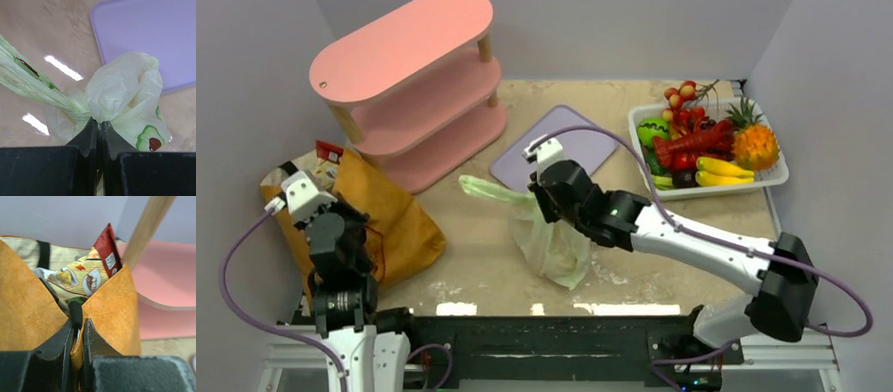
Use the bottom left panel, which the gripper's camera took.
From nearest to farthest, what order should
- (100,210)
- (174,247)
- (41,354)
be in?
1. (41,354)
2. (174,247)
3. (100,210)

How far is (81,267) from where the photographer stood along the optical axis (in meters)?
0.229

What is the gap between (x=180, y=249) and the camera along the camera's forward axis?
0.377 m

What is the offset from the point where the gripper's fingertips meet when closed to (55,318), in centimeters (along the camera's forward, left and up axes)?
(0.7, 2.6, 0.1)

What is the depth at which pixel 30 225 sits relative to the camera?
0.278 metres

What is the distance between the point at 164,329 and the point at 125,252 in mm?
275

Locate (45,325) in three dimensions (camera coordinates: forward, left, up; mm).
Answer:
(154, 52, -31)

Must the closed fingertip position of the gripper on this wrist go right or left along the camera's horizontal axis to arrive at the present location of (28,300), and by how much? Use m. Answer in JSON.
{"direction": "left", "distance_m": 0.059}

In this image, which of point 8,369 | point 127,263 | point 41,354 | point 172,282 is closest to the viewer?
point 8,369

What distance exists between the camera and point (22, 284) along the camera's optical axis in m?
0.179

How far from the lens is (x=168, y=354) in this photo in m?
0.431

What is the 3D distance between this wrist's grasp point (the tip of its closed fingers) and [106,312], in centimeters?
3.8

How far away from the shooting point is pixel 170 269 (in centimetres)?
32.6

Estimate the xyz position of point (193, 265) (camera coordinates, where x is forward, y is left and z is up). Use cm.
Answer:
(35.2, -20.6, 6.1)

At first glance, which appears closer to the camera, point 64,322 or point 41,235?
point 64,322

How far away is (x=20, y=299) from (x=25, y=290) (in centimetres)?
1.1

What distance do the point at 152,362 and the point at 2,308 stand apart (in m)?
0.186

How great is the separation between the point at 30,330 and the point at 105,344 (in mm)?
98

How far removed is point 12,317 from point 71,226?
0.297 meters

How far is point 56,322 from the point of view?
0.498 ft

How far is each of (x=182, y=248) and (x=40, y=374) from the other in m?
0.422

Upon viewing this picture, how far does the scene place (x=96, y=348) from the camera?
0.082m

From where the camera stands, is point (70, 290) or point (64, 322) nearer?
point (64, 322)

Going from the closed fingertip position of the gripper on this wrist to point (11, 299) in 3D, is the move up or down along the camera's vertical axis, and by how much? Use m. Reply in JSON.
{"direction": "up", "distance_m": 0.020}

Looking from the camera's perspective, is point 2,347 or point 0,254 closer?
point 2,347

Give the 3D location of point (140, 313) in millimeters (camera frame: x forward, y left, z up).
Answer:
(453, -118, -56)

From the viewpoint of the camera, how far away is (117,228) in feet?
2.242
